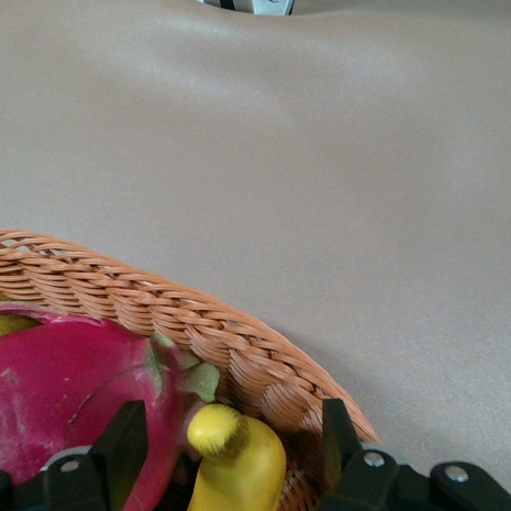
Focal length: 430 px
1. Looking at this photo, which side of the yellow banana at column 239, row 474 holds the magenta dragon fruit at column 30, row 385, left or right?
Left
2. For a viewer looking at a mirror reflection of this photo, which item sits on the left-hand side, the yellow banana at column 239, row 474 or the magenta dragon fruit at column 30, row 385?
The yellow banana
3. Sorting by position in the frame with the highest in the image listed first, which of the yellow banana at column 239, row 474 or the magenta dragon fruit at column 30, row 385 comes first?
The magenta dragon fruit
